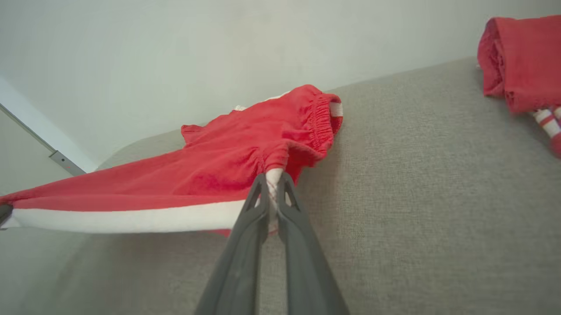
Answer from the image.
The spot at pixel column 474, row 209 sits 14 centimeters from the camera.
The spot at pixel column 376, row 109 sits 26 centimeters from the camera.
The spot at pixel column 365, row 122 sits 24 centimeters from the camera.
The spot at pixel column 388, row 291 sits 12 centimeters from the camera.
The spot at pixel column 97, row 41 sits 57 centimeters from the camera.
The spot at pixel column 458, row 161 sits 16 centimeters from the camera.
